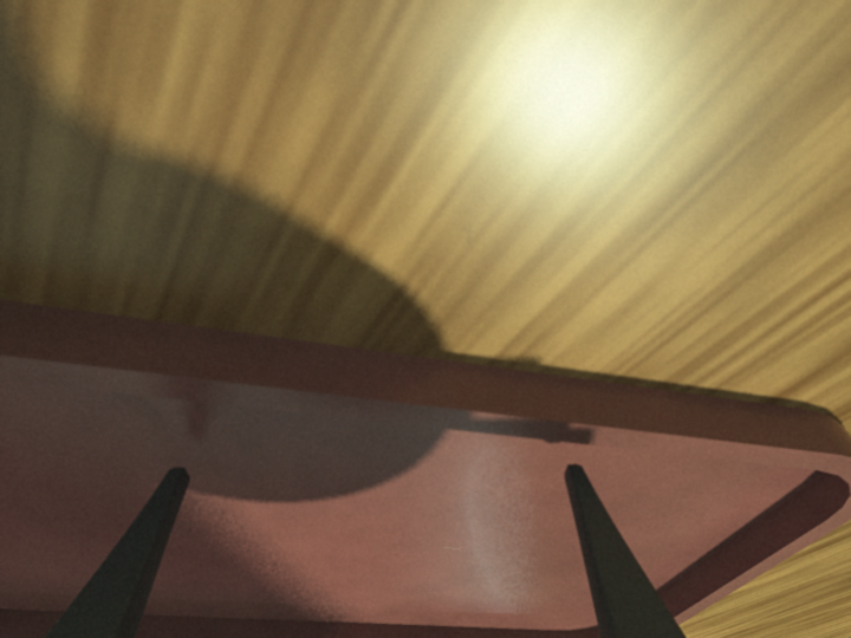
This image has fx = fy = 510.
The approach-axis offset between the TCP and the surface at (71,157) is 0.01 meters.
Distance from the claw tips to the tray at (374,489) is estimated at 0.02 meters.
Projected onto the approach axis, the distance from the fingertips to the surface at (686,273) comes to 0.01 meters.
Measured at the fingertips, my distance to the surface at (830,253) is 0.10 meters.
Relative to my fingers, the surface at (686,273) is on my right.
